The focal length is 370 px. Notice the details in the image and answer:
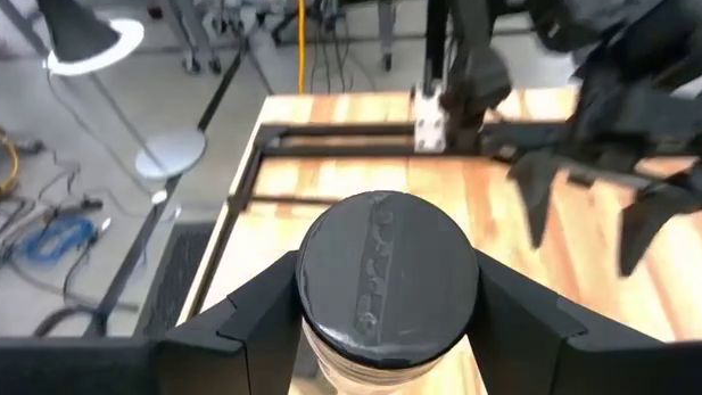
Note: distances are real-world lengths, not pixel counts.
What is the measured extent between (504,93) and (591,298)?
0.989ft

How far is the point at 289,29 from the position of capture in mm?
2861

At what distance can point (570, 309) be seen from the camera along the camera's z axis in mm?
67

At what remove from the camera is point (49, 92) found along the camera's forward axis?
2697mm

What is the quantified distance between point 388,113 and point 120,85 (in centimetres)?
263.8

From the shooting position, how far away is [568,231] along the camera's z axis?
52.9cm

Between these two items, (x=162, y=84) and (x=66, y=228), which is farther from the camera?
(x=162, y=84)

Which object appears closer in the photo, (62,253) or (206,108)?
(62,253)

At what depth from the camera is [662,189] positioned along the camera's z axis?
300 millimetres

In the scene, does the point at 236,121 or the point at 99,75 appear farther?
the point at 99,75

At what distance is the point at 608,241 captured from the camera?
0.51 metres

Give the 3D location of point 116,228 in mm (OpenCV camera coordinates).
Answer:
(-1153, 151, 1795)

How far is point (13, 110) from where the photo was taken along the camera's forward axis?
8.486 ft

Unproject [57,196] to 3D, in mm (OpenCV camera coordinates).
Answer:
(-1603, -6, 1989)

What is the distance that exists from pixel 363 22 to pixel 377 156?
8.179 feet

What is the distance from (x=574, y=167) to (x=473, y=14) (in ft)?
0.92

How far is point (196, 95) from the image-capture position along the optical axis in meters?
2.44

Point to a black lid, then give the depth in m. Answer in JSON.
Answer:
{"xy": [387, 286], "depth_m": 0.086}
